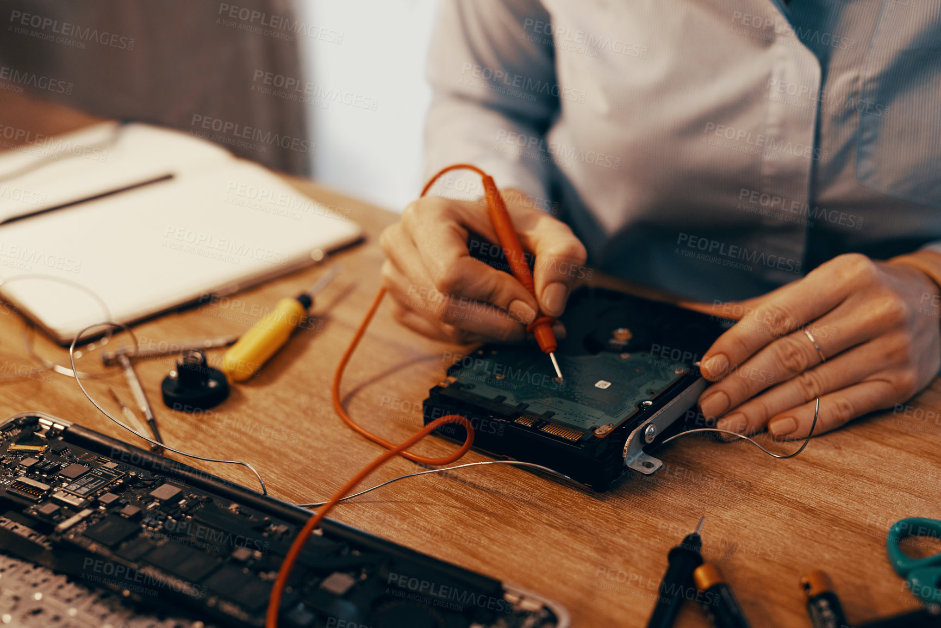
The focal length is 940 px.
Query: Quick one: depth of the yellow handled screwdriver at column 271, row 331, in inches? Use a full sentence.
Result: From the viewpoint of this photo, the yellow handled screwdriver at column 271, row 331 is 20.0 inches away.
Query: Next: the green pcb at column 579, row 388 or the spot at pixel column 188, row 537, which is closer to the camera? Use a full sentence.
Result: For the green pcb at column 579, row 388 versus the spot at pixel column 188, row 537, closer to the camera is the spot at pixel column 188, row 537.
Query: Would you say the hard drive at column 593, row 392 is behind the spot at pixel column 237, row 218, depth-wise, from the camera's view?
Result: no
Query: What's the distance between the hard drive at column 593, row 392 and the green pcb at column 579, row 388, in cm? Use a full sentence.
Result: The distance from the hard drive at column 593, row 392 to the green pcb at column 579, row 388 is 0.7 centimetres.
